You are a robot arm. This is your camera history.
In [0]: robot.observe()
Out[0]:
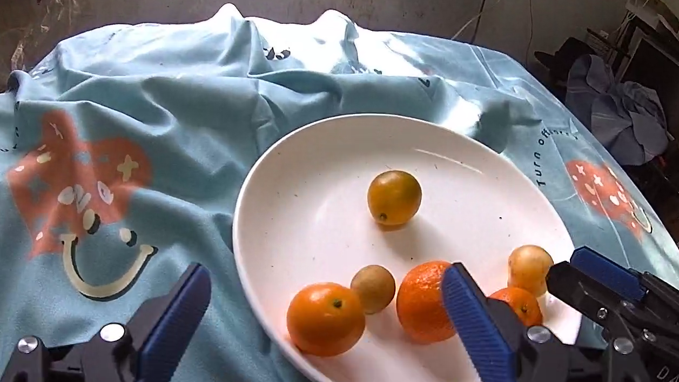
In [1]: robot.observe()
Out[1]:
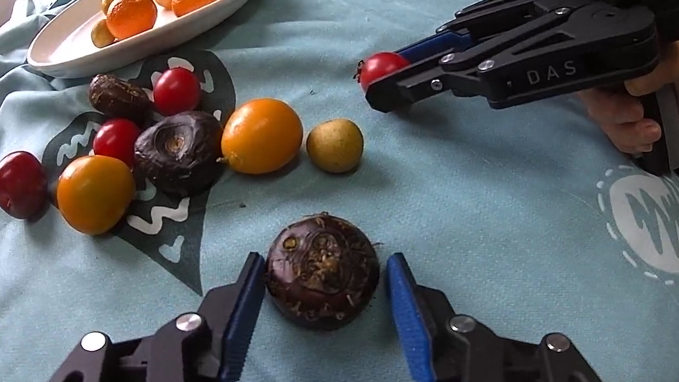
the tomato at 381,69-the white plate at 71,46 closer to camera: The tomato.
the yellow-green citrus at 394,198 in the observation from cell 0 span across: 39mm.
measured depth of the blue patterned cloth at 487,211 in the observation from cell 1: 143mm.
